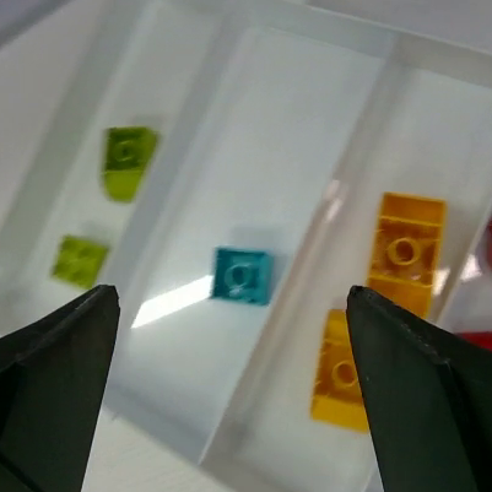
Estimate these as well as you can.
**Question:** How far is the white tray seen at 298,111 from the end of the gripper fingers? No need to be exact. Write numbers in words.
**Answer:** Nineteen centimetres

**Question:** how far forward along the tool axis is the lime green brick seen at 80,260 relative to the finger tips
No need to be exact. Write numbers in words.
**Answer:** Eleven centimetres

**Question:** How far must I translate sideways so my jaws align with the lime green brick seen at 80,260? No need to be exact. Write numbers in words.
**Answer:** Ten centimetres left

